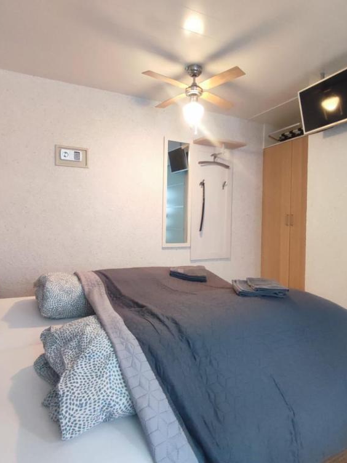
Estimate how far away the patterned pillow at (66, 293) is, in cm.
163.6
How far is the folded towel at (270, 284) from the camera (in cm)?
157.9
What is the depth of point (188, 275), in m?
2.027
